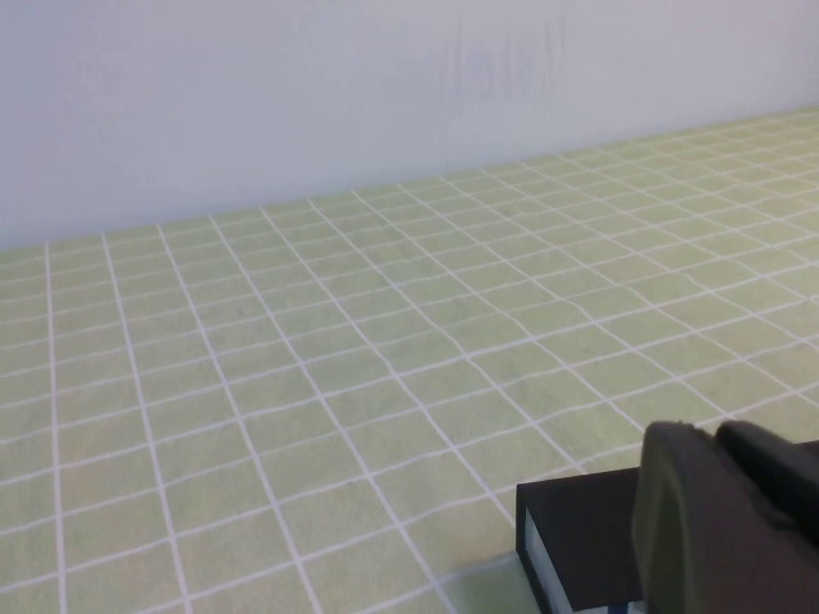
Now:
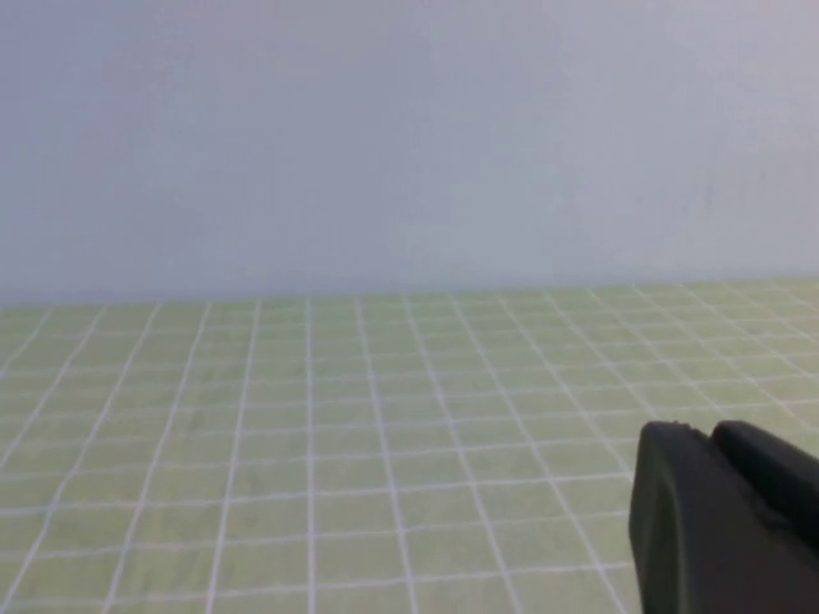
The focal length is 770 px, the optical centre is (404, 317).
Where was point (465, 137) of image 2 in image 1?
[193, 45]
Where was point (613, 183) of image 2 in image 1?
[360, 82]
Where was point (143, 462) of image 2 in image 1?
out of view
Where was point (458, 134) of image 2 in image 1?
[185, 43]
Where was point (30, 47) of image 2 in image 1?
out of view
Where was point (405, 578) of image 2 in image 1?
[172, 529]
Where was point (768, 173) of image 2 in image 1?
[506, 56]
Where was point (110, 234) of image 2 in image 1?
out of view
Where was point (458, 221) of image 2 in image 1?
[205, 140]
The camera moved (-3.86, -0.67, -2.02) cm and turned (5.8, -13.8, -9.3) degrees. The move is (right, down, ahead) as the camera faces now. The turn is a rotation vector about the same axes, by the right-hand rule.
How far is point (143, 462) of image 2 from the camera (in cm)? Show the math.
In image 1: out of view, so can't triangulate
Depth ≈ 49.9 cm
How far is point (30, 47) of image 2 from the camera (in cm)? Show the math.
In image 1: out of view, so can't triangulate
Depth ≈ 67.0 cm
